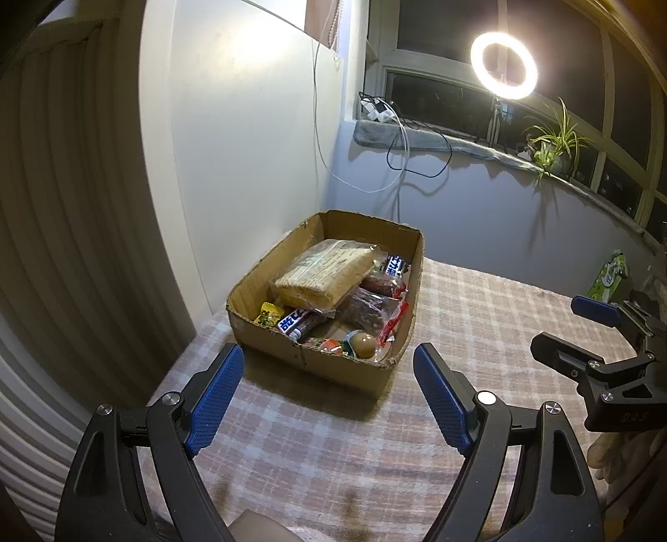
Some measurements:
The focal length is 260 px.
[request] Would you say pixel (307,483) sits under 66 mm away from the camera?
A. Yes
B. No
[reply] B. No
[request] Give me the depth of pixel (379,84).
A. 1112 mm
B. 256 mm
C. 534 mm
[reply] A. 1112 mm
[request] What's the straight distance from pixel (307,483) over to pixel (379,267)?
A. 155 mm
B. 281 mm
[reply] B. 281 mm
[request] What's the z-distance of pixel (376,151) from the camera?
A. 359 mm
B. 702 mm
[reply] B. 702 mm
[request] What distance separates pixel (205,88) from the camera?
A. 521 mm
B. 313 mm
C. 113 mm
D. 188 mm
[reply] D. 188 mm
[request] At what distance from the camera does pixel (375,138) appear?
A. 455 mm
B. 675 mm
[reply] B. 675 mm
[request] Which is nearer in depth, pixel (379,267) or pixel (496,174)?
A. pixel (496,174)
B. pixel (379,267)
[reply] B. pixel (379,267)
